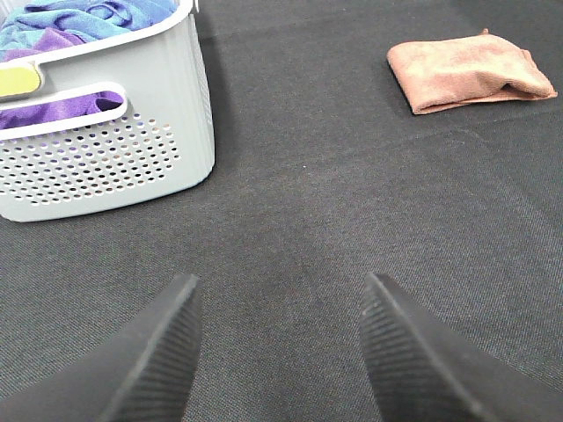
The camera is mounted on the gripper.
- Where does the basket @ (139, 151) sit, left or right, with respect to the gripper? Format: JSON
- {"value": "left"}
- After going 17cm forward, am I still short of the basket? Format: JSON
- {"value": true}
